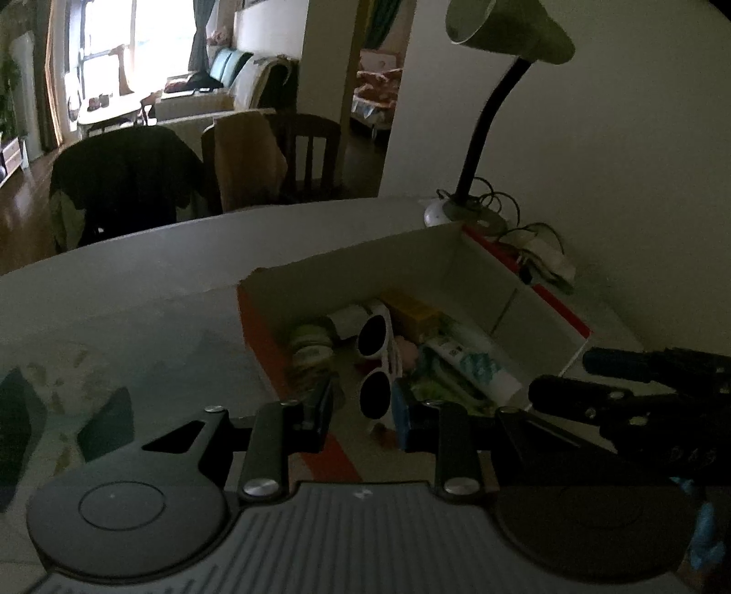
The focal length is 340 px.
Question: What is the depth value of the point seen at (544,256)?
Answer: around 0.551 m

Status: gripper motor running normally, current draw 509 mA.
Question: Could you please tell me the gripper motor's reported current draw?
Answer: The gripper motor's current draw is 509 mA.

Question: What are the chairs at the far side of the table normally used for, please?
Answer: Sitting on

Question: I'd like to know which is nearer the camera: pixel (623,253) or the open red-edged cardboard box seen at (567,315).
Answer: the open red-edged cardboard box seen at (567,315)

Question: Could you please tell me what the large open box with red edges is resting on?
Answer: The table

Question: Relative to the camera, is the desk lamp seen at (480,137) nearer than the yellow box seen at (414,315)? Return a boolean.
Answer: false

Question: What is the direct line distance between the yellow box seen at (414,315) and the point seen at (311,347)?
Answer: around 0.109 m

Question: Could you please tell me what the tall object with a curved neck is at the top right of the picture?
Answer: It is a desk lamp.

